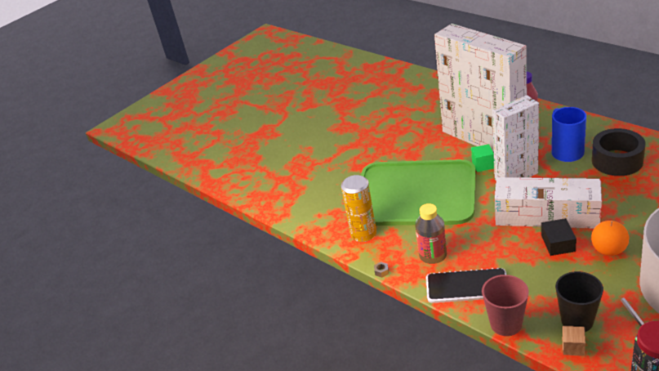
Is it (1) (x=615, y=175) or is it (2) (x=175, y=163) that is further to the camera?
(2) (x=175, y=163)

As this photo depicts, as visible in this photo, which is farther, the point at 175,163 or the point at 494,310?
the point at 175,163

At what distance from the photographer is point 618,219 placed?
1.436 metres

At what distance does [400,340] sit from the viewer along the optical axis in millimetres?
2422

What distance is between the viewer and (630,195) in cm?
148.2

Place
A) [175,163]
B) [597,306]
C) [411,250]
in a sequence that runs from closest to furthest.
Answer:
[597,306], [411,250], [175,163]

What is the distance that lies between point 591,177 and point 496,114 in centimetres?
25.3

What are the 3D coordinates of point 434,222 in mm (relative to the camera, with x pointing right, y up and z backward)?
(191, -68, -1374)

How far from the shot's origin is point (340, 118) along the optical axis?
1.874 m

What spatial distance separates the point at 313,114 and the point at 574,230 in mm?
745

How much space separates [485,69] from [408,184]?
288 millimetres

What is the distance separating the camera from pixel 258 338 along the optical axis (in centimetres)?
252.7

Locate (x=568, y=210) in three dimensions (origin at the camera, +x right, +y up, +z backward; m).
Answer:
(0.450, -0.047, -1.414)

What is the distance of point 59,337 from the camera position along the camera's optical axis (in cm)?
268.7

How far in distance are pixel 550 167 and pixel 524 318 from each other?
42.9cm

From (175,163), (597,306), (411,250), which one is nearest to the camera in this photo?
(597,306)

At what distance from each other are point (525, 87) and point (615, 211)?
311 mm

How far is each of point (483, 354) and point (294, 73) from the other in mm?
1038

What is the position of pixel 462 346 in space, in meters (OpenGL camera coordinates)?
(0.418, -0.506, -2.360)

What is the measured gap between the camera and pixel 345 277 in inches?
105.83

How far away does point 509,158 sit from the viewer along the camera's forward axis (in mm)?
1520

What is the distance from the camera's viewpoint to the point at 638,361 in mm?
1063

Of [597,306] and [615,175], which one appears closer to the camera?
[597,306]
